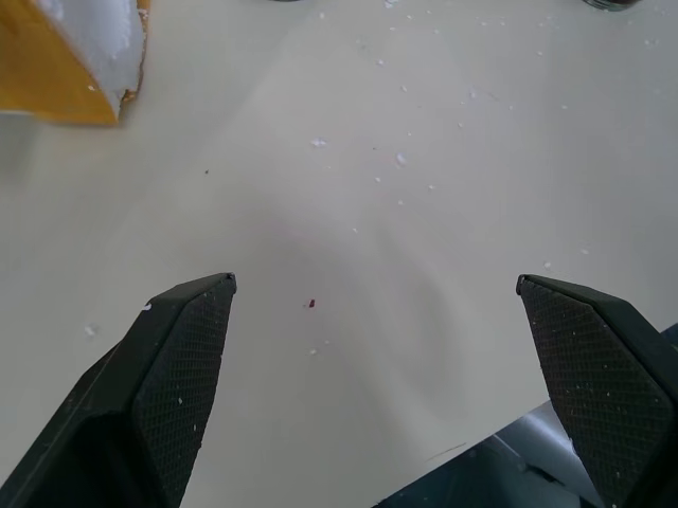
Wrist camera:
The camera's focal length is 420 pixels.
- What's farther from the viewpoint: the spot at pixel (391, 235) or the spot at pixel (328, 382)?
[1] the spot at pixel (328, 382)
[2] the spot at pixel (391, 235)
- 2
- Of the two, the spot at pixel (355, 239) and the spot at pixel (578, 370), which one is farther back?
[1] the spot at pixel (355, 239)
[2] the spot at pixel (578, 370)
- 1
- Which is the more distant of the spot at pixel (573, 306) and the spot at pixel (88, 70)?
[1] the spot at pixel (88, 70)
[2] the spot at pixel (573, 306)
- 1
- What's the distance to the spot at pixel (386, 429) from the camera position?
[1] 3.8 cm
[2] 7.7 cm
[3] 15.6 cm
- 3
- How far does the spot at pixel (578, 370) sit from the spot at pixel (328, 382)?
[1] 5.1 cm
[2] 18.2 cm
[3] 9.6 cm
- 3
